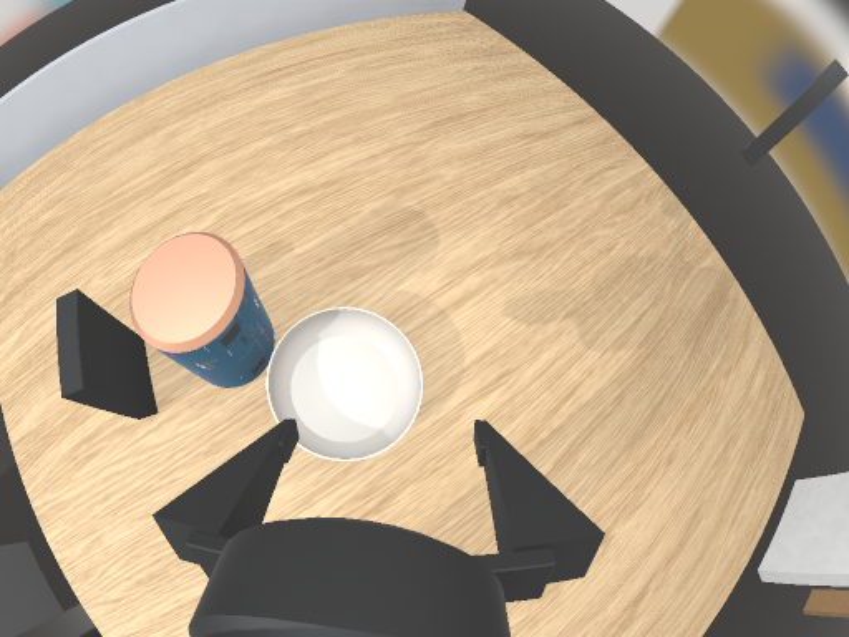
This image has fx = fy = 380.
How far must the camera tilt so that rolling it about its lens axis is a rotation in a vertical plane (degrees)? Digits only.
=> 66
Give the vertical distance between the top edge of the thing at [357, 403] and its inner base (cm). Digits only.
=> 2.6
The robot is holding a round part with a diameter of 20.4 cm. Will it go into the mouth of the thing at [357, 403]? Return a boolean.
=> False
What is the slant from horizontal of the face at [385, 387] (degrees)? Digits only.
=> 0
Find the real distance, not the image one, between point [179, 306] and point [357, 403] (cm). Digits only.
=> 14.8
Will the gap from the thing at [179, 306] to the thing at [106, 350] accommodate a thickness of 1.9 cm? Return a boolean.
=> True
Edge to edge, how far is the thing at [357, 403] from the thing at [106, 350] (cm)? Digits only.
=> 10.2
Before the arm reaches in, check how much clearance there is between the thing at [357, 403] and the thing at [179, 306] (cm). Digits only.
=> 0.7
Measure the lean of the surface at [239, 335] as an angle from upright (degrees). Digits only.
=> 0
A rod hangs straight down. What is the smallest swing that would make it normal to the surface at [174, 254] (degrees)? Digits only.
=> 0
